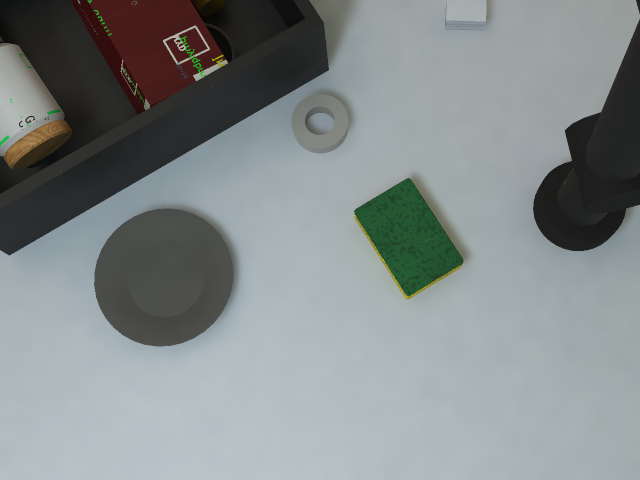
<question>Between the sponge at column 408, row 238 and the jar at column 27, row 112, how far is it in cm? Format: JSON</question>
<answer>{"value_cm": 39.8}</answer>
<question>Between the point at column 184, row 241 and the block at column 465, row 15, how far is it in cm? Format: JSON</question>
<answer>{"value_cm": 38.9}</answer>
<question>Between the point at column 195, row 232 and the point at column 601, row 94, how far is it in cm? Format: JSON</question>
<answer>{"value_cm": 46.0}</answer>
